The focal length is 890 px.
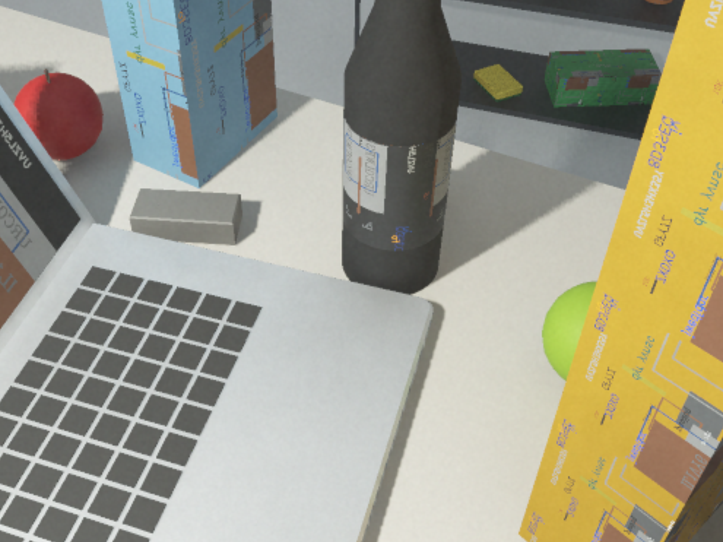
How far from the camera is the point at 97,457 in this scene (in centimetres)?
44.3

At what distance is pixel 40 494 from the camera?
42.8cm

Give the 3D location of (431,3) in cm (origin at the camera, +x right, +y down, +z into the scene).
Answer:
(3.2, -12.5, 42.1)

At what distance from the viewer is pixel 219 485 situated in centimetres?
43.6

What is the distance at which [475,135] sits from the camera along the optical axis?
2.123 m

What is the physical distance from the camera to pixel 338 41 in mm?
2394

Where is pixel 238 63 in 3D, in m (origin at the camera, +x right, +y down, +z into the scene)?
(-0.082, -0.138, 0.588)

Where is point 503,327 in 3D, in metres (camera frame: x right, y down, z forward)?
(0.081, 0.033, 0.528)

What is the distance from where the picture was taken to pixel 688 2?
0.234 m

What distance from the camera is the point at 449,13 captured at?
249.6 centimetres

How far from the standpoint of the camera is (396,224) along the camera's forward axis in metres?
0.498

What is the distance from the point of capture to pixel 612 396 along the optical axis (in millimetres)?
335
